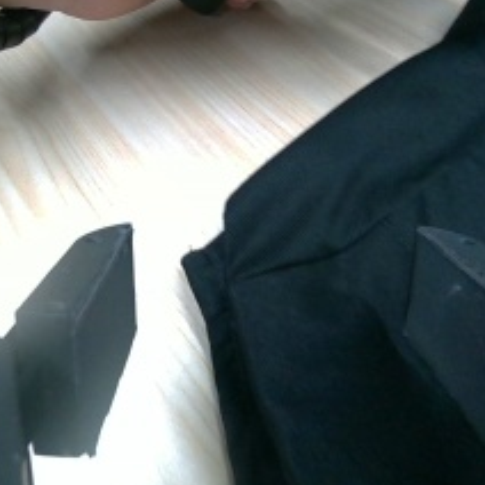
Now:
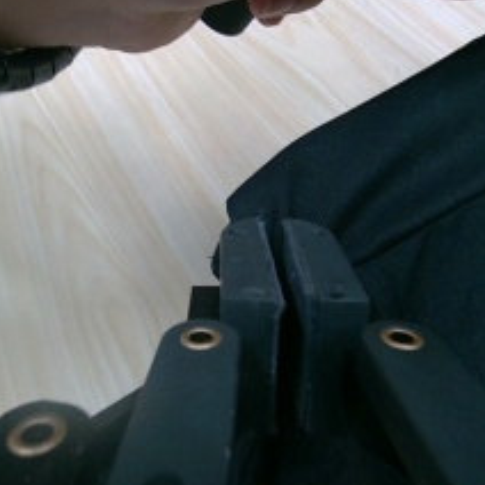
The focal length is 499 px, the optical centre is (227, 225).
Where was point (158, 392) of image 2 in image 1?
on the gripper
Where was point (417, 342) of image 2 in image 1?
on the gripper
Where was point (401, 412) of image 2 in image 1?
on the gripper
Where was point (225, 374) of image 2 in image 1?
on the gripper
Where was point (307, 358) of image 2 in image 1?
on the gripper
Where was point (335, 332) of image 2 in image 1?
on the gripper
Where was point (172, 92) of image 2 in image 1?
out of view
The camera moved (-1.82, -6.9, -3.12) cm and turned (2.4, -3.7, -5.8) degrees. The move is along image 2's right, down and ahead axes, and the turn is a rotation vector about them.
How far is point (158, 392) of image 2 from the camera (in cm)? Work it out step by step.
In image 1: it moves with the camera, so can't triangulate
Depth by eye ≈ 5.9 cm
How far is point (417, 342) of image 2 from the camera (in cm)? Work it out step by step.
In image 1: it moves with the camera, so can't triangulate
Depth by eye ≈ 7.0 cm
